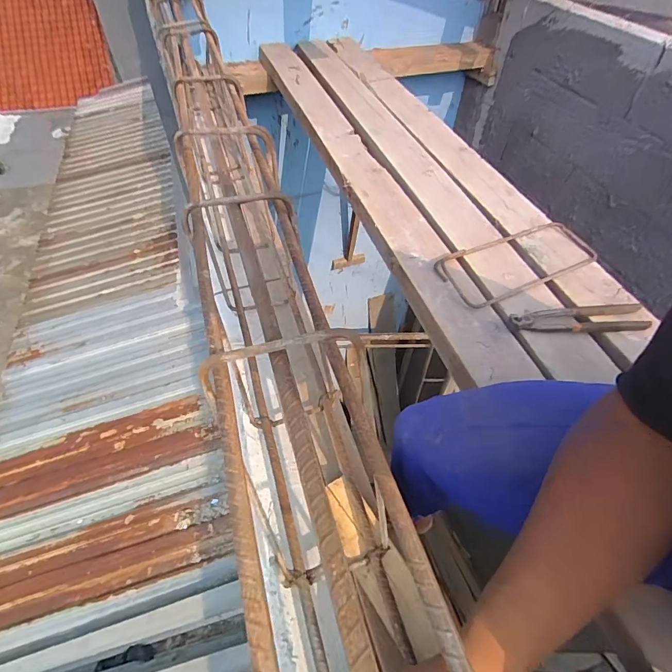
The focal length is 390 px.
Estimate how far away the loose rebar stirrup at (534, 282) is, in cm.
74.1
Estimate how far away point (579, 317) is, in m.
0.641
